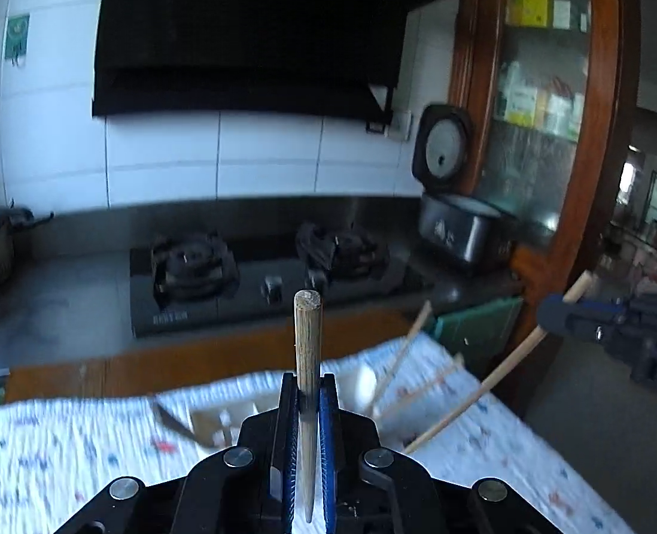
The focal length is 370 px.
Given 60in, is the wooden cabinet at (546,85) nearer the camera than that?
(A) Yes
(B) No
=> A
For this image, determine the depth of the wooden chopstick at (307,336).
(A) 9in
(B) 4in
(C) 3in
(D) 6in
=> B
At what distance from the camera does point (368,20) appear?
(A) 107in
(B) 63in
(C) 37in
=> C
